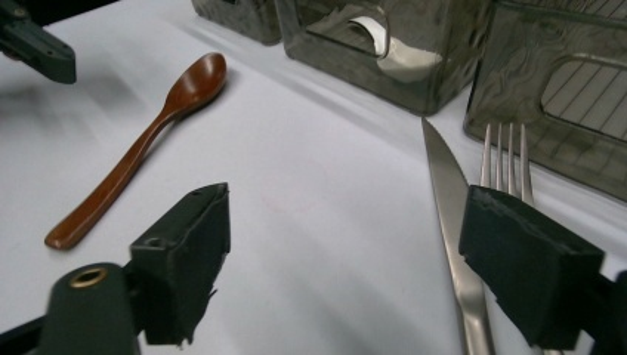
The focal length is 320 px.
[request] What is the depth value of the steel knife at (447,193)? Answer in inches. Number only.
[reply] 6.5
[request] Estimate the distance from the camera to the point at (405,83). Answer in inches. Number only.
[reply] 7.9
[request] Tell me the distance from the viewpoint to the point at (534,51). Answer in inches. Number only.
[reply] 5.4
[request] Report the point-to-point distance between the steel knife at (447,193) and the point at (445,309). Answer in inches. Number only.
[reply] 2.3
